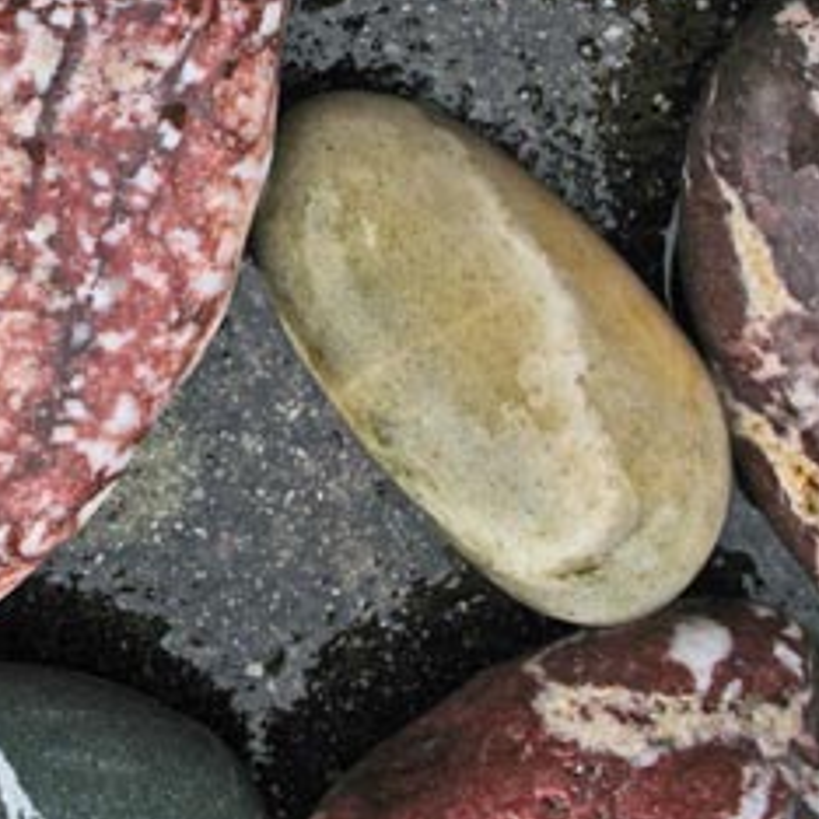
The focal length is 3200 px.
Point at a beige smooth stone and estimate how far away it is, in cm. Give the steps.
Pixel: (495, 355)
Opposite edges: (292, 117), (684, 586)
Apparent span = √((684 − 292)² + (586 − 117)²) = 611 px
Actual span ≈ 5.7 cm
Depth = focal length × actual span ÷ apparent span = 3200 × 5.7 ÷ 611 = 29.9 cm
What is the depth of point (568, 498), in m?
0.294
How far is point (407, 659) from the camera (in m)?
0.318
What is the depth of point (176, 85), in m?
0.288
